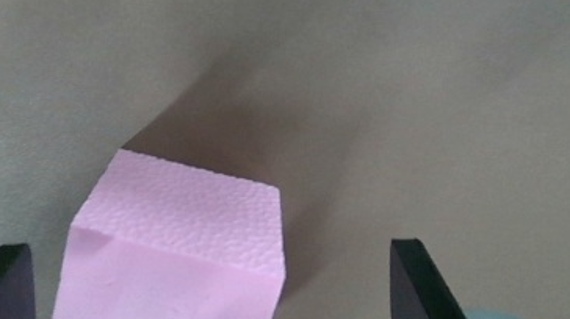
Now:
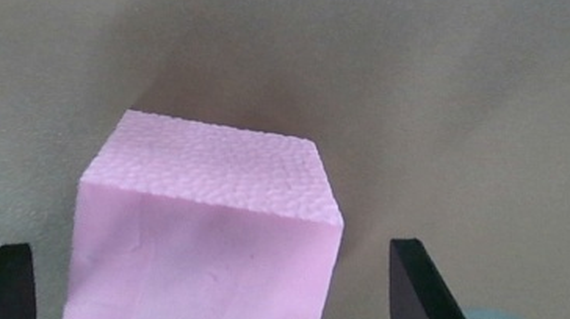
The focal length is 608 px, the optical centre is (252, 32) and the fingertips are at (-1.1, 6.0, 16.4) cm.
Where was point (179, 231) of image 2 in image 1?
[148, 271]
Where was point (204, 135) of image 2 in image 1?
[182, 178]
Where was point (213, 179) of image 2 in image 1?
[182, 226]
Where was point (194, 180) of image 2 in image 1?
[166, 228]
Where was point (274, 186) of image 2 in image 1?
[233, 236]
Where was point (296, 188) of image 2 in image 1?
[252, 239]
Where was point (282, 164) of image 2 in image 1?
[245, 213]
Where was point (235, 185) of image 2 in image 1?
[200, 234]
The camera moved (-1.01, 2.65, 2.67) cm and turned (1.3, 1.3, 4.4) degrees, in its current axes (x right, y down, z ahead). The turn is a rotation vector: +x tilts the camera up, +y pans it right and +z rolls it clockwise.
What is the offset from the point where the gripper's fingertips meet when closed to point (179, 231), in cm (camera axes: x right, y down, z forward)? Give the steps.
In image 1: (148, 271)
Lens distortion: small
Without the rotation = (148, 271) rotated by (-1.3, -1.3, -4.4) degrees = (152, 296)
Shift in y = 296 - 231 = 65 px
Pixels from centre = 296 - 32 = 264 px
Depth = (focal length · move down - pixels from centre · move ahead) / shift = (608 · 2.65 - 264 · 2.67) / 65 = (1611.2 - 704.88) / 65 = 906.32 / 65 = 13.9 cm
Right of the camera = (x - centre x) · depth / focal length = (179 - 252) · 13.9 / 608 = -1.7 cm
Down from the camera = (y - centre y) · depth / focal length = (231 - 32) · 13.9 / 608 = 4.5 cm
Offset = (right, down, depth) - fingertips = (-1.7, 4.5, 13.9) - (-1.1, 6.0, 16.4) = (-0.6, -1.5, -2.5) cm
Between the fingers? maybe
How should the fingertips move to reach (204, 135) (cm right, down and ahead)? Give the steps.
In image 1: (182, 178)
Lens distortion: small
Without the rotation = (182, 178) rotated by (-1.3, -1.3, -4.4) degrees = (180, 199)
Shift in y = 199 - 135 = 64 px
Pixels from centre = 199 - 32 = 167 px
Depth = (focal length · move down - pixels from centre · move ahead) / shift = (608 · 2.65 - 167 · 2.67) / 64 = (1611.2 - 445.89) / 64 = 1165.31 / 64 = 18.2 cm
Right of the camera = (x - centre x) · depth / focal length = (204 - 252) · 18.2 / 608 = -1.4 cm
Down from the camera = (y - centre y) · depth / focal length = (135 - 32) · 18.2 / 608 = 3.1 cm
Offset = (right, down, depth) - fingertips = (-1.4, 3.1, 18.2) - (-1.1, 6.0, 16.4) = (-0.3, -2.9, 1.8) cm
Between the fingers? no
